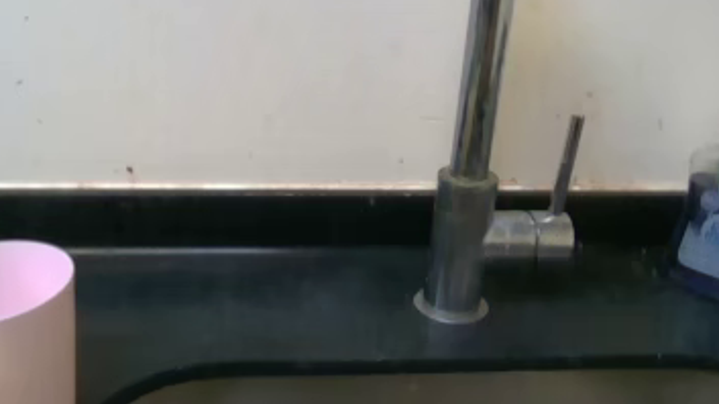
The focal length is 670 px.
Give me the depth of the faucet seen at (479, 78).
34 cm.
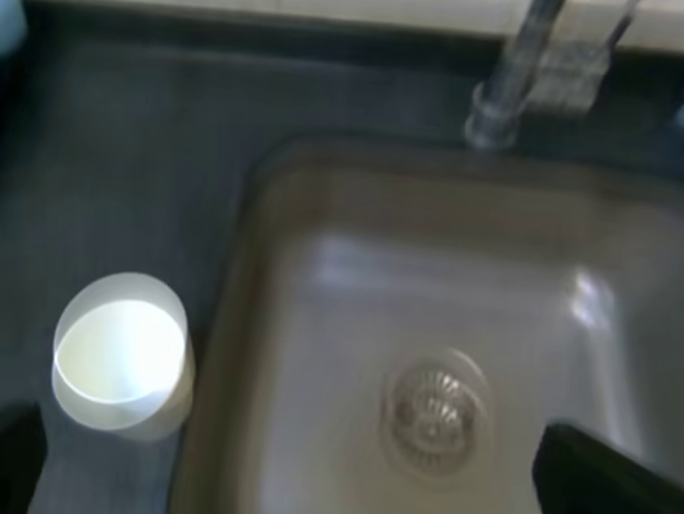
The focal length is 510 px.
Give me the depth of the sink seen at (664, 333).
44 cm.
